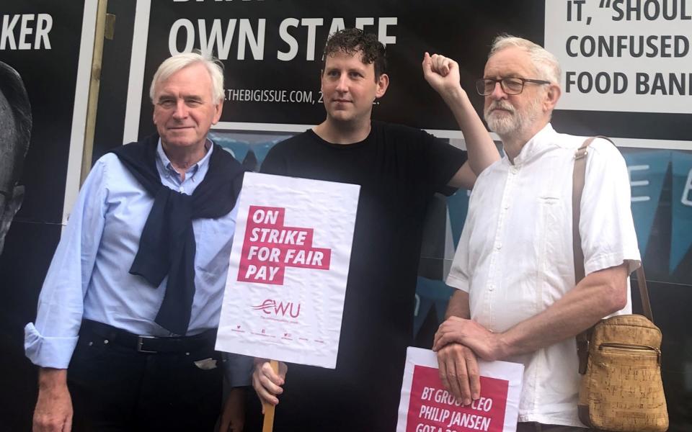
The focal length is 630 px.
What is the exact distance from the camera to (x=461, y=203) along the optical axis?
254 centimetres

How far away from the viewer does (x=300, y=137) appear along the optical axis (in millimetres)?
2492

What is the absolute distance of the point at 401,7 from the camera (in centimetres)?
263

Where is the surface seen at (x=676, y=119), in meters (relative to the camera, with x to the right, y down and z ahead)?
(1.22, -0.36, 2.34)

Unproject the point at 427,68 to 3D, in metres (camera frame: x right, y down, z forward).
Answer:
(0.30, -0.55, 2.34)

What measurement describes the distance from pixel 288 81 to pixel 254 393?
131cm

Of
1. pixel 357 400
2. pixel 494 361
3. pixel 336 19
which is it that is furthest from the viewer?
pixel 336 19

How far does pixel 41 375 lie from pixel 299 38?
1.67 m

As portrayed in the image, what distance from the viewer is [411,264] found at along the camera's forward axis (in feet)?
7.68

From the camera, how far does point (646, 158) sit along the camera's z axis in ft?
7.73

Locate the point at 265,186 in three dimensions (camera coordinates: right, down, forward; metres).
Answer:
(-0.26, -0.10, 2.08)

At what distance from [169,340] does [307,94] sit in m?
1.19

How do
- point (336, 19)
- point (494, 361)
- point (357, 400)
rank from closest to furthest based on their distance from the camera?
point (494, 361) < point (357, 400) < point (336, 19)

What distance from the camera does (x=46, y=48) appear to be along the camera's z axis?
118 inches

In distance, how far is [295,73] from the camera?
2752 mm

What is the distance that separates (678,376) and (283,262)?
59.6 inches

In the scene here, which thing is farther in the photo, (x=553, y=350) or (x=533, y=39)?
(x=533, y=39)

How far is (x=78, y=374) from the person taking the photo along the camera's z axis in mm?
2133

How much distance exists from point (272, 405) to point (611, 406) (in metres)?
1.01

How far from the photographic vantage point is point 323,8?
108 inches

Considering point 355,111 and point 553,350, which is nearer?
point 553,350

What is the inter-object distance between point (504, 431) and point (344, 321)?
0.71 m

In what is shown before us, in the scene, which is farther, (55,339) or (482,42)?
(482,42)
